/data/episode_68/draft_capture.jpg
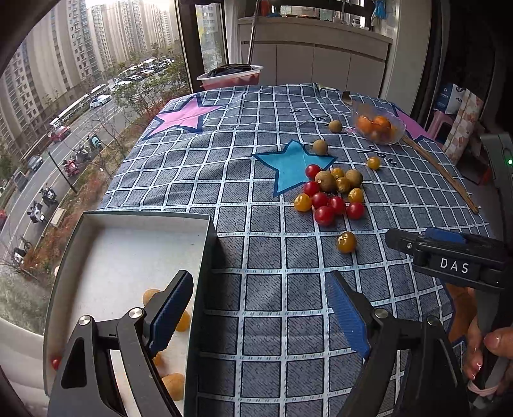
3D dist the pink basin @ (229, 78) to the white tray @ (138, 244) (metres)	0.971
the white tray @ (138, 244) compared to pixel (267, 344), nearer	pixel (267, 344)
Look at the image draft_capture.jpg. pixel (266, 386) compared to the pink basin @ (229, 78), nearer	pixel (266, 386)
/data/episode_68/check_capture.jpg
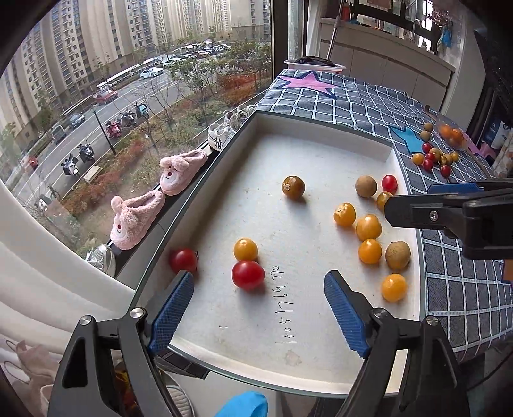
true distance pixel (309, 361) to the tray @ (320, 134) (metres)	0.268
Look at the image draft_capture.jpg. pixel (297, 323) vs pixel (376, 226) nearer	pixel (297, 323)
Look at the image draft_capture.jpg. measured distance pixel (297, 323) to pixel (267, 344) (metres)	0.033
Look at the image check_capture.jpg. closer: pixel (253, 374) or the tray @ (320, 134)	pixel (253, 374)
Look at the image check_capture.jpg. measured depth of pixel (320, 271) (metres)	0.154
